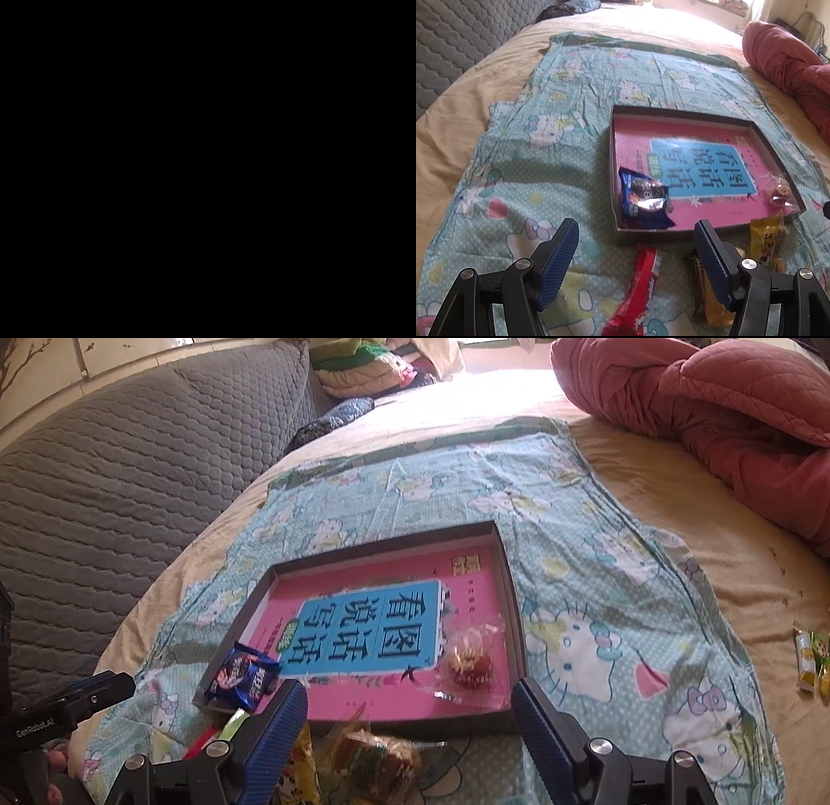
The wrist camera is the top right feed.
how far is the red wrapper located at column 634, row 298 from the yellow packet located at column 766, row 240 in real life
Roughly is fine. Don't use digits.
Fifteen centimetres.

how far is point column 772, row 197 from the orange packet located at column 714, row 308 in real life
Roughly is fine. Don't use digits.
Twenty centimetres.

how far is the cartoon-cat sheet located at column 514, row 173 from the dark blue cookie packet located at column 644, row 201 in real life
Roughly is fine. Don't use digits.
Eighteen centimetres.

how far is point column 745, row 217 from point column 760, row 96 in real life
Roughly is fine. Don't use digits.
Fifty centimetres.

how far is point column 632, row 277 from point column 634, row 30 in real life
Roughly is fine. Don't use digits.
Ninety centimetres.

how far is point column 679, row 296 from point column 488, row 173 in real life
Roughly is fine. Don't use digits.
Twenty-nine centimetres.

